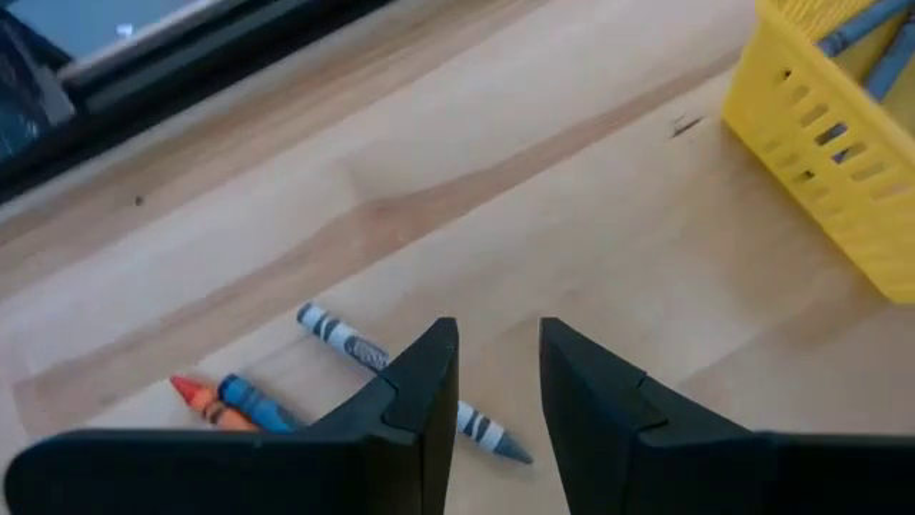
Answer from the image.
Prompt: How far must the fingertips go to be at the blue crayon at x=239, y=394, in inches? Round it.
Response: 4 inches

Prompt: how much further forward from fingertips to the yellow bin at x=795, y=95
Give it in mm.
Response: 45 millimetres

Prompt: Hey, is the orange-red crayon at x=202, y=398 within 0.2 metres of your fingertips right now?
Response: yes

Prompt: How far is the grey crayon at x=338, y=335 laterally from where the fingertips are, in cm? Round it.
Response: left by 5 centimetres

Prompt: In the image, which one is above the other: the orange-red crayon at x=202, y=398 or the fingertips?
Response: the fingertips

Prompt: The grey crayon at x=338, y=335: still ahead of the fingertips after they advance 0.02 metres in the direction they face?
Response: yes

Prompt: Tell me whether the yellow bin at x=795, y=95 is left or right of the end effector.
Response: right

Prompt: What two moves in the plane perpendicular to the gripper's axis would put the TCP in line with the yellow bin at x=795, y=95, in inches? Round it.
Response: right by 3 inches / up by 2 inches

